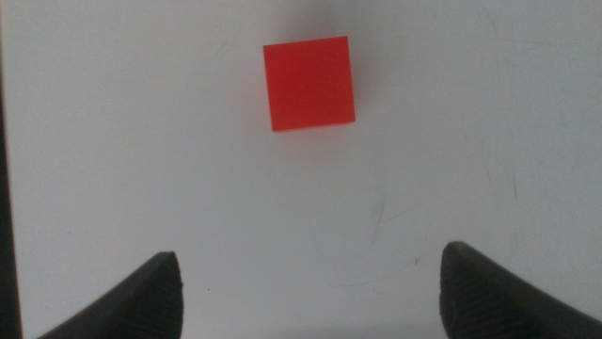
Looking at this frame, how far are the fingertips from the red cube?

14.6 cm

